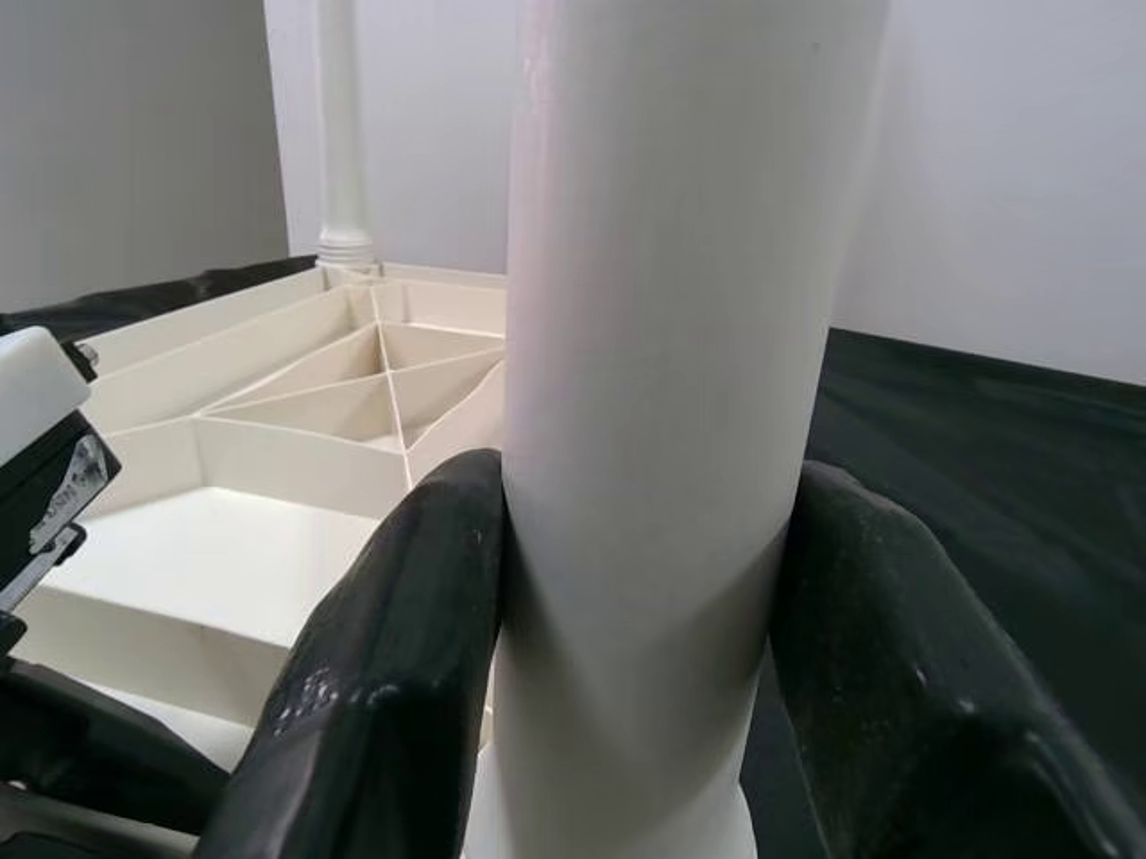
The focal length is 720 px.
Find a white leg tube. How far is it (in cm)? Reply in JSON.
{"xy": [690, 129], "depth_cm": 6.1}
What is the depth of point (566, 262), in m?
0.068
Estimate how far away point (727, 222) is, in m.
0.063
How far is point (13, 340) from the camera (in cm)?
11.4
